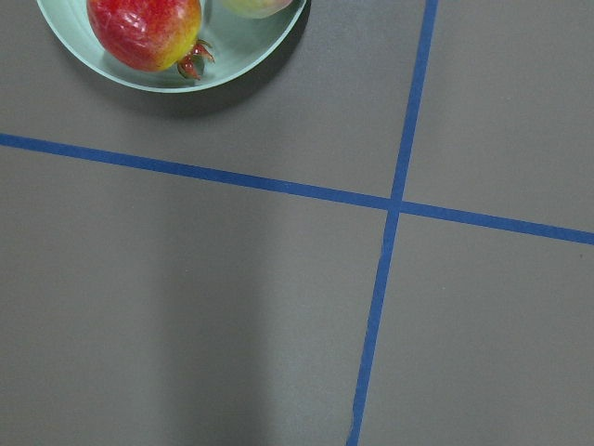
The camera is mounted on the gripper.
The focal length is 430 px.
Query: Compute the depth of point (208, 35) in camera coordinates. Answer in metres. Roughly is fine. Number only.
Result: 0.35
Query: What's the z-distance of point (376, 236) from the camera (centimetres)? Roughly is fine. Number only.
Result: 37
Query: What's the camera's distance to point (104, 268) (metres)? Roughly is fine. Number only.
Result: 0.37
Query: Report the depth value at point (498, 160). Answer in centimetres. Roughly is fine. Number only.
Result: 36
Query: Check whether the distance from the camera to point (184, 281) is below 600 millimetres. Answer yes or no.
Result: Yes.
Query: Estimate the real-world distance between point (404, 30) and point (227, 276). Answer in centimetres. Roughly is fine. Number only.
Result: 26
